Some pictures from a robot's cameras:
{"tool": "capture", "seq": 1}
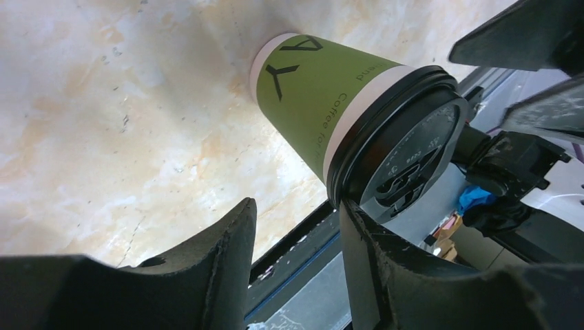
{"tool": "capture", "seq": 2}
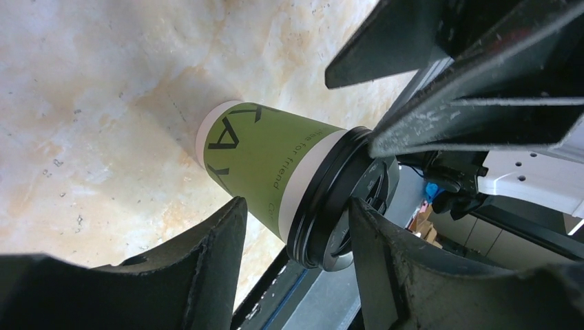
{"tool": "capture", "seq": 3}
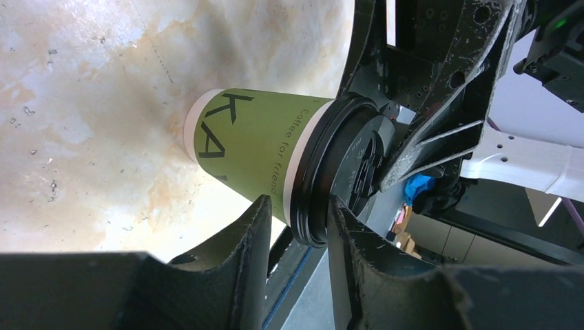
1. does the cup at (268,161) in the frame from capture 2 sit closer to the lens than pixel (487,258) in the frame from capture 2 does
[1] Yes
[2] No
[1]
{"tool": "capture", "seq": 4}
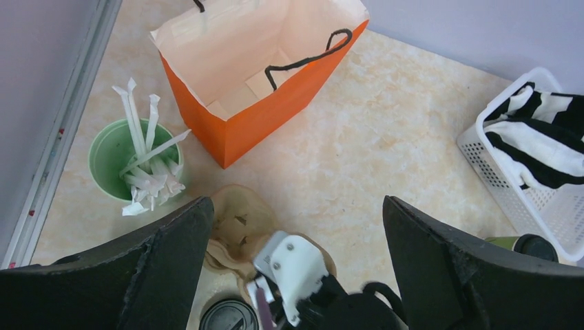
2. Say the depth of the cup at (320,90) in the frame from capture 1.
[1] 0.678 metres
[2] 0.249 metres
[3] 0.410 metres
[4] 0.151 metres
[4]
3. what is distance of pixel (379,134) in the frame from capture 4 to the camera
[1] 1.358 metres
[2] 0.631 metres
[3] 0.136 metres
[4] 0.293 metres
[2]
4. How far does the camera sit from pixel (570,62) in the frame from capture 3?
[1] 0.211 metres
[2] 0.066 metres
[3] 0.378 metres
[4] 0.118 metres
[1]
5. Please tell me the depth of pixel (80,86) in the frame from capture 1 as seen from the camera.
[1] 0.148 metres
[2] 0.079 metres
[1]
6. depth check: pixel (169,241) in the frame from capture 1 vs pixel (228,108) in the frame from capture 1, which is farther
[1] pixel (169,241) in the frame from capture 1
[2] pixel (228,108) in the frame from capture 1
[1]
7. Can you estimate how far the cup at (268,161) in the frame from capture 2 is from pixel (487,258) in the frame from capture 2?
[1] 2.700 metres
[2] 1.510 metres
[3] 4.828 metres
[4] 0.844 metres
[3]
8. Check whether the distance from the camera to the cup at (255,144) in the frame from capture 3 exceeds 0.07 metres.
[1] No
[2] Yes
[2]
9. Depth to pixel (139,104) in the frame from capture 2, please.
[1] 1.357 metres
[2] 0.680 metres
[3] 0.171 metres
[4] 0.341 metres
[3]
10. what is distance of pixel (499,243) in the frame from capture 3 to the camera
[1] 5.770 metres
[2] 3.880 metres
[2]
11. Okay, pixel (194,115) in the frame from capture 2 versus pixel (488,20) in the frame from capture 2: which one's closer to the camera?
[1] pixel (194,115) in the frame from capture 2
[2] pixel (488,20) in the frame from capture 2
[2]
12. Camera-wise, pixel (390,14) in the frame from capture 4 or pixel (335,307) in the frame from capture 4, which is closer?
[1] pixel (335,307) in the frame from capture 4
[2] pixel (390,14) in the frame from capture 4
[1]
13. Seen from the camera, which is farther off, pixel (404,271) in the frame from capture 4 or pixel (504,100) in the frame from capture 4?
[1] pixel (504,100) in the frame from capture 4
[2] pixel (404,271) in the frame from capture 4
[1]
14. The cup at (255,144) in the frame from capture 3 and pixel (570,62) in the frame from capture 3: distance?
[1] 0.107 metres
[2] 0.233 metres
[2]
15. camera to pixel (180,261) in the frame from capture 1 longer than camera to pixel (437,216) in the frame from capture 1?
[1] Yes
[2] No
[2]
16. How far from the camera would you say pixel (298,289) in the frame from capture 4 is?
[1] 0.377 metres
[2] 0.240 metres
[2]
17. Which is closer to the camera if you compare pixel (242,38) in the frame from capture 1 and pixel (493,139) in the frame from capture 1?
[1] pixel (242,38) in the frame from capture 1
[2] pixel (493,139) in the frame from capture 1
[1]
